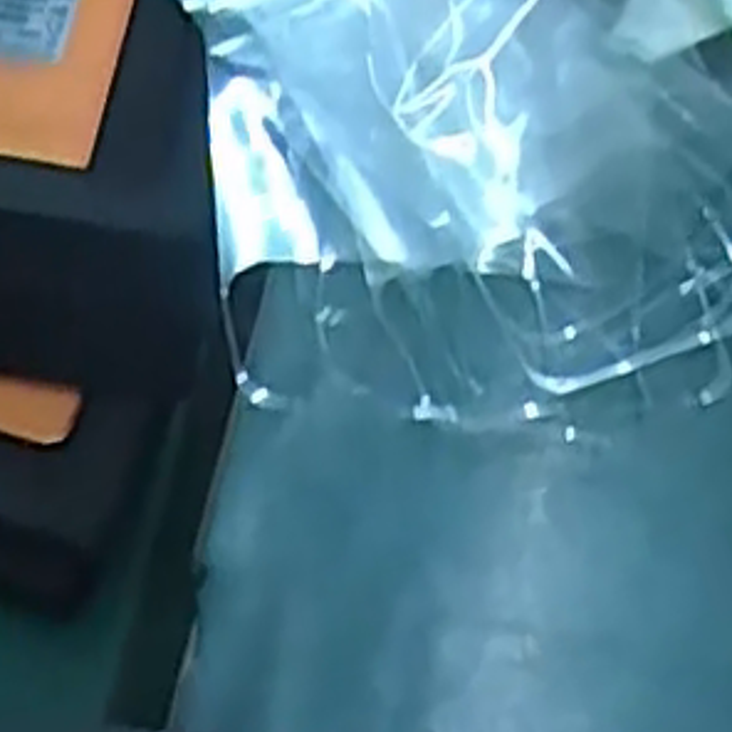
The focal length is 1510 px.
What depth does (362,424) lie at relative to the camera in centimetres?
32.0

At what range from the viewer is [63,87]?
468 mm

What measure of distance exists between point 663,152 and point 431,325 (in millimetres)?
70

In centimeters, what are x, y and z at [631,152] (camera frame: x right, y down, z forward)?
(6.1, -4.9, 35.8)

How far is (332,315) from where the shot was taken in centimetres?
34.1

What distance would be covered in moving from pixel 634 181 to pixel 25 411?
10.10 inches

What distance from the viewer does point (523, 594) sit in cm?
31.3

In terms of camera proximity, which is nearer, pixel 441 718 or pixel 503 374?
pixel 441 718

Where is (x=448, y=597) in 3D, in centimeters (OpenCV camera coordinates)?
(1.7, 4.8, 31.4)

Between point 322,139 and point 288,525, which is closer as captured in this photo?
point 288,525

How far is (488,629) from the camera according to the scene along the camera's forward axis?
310 mm

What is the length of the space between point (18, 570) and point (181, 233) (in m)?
0.153

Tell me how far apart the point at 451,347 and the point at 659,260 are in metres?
0.051

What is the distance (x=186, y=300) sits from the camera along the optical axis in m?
0.469

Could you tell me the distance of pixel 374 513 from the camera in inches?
12.48

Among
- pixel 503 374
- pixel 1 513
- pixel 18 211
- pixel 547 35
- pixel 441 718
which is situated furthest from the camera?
pixel 1 513

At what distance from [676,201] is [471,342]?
0.058 metres

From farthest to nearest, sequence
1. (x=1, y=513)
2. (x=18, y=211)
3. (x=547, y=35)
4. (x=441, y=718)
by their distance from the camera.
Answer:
(x=1, y=513), (x=18, y=211), (x=547, y=35), (x=441, y=718)

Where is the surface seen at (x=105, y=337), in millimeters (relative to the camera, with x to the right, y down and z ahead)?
(-85, -9, 489)

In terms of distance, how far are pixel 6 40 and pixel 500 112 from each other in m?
0.190

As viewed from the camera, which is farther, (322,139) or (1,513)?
(1,513)

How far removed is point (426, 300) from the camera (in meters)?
0.344

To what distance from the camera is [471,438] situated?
0.323 metres
